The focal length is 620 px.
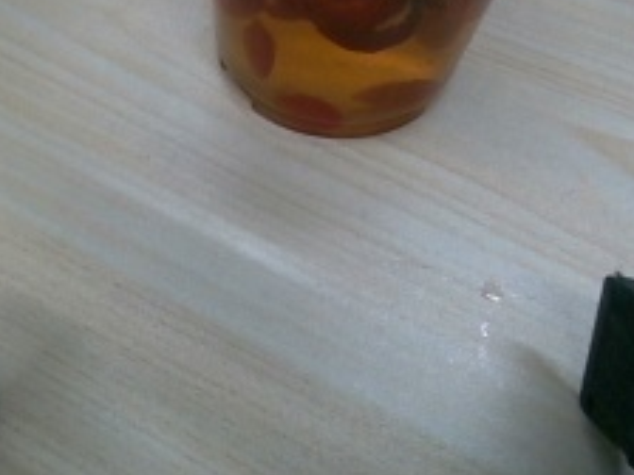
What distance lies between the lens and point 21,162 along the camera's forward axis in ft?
0.37

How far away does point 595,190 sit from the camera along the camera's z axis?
0.408 feet

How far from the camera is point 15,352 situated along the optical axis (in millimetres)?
95

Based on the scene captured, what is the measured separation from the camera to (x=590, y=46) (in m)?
0.14

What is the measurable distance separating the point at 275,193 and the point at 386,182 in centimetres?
2.1

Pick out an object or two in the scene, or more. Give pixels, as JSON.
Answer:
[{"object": "clear cup", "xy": [352, 29]}]

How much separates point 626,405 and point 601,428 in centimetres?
1.9

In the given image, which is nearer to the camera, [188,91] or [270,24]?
[270,24]

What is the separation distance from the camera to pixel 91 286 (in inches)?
4.02

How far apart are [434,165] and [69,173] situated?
70 mm

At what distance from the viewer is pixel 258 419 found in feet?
0.31

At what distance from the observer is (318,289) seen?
107mm

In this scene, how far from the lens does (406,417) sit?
0.10 m

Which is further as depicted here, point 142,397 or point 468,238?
point 468,238

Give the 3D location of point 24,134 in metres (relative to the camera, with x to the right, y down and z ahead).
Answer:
(-0.058, -0.021, 0.115)

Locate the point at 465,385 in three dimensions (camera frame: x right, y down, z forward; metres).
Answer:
(0.023, 0.024, 0.103)

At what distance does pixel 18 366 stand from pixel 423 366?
6.6 centimetres
